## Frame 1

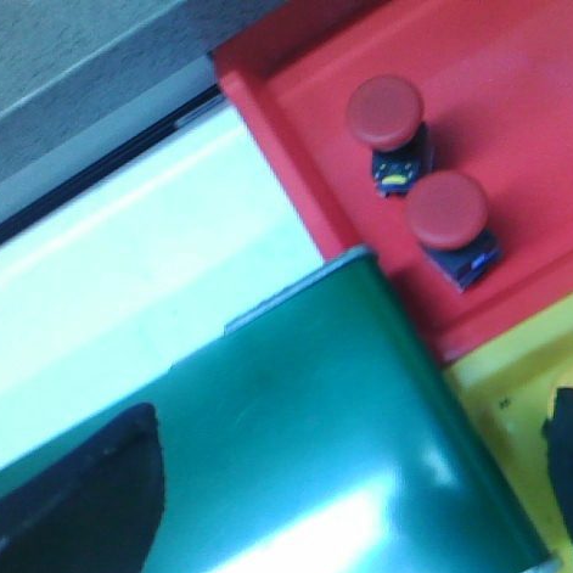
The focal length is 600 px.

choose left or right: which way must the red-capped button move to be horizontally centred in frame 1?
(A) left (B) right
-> A
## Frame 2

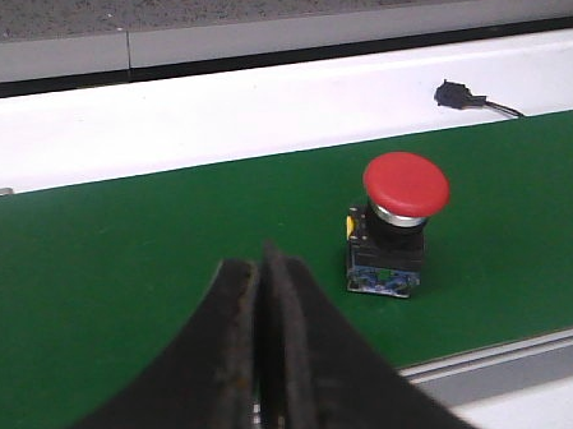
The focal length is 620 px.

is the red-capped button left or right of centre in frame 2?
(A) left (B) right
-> B
